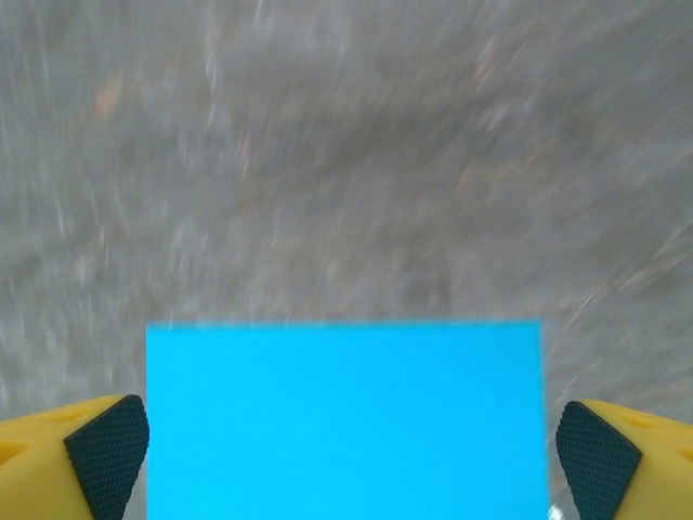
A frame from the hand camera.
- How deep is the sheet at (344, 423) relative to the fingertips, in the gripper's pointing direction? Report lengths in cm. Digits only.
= 7.4
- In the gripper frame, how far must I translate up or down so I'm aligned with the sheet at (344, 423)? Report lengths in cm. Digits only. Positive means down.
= 8.3
